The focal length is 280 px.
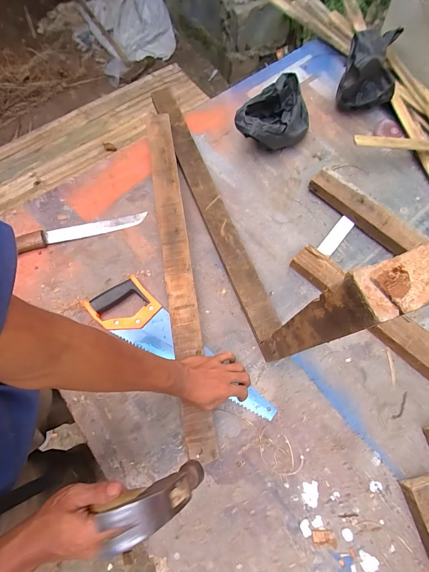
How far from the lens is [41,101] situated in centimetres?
179.1

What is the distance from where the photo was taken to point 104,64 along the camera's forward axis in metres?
1.932

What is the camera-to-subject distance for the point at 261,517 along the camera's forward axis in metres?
0.477

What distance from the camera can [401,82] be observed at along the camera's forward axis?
0.739 meters

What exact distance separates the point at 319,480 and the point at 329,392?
0.151 meters

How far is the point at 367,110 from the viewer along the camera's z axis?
2.543ft

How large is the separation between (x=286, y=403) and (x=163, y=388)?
25.5 cm

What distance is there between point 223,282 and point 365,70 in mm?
624

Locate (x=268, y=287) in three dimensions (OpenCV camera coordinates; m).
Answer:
(0.122, 0.003, 0.630)

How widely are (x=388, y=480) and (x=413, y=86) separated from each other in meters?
0.938

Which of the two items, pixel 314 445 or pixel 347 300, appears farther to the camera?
pixel 314 445

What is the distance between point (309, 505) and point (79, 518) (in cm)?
37.6

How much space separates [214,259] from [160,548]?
53.6cm

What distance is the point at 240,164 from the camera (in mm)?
736

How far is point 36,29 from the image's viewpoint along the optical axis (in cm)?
196.9

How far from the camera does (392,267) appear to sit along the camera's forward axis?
166mm

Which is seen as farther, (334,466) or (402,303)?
(334,466)

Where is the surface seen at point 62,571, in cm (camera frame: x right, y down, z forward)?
(-55.2, 103.4, 101.0)

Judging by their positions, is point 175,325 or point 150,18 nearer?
point 175,325

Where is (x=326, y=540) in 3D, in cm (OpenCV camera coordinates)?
(18.8, 42.6, 46.6)

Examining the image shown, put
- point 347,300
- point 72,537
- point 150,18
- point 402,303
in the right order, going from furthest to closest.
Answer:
point 150,18 → point 72,537 → point 347,300 → point 402,303

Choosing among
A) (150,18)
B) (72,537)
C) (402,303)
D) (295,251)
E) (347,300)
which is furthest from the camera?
(150,18)

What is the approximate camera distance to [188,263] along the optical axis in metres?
0.589
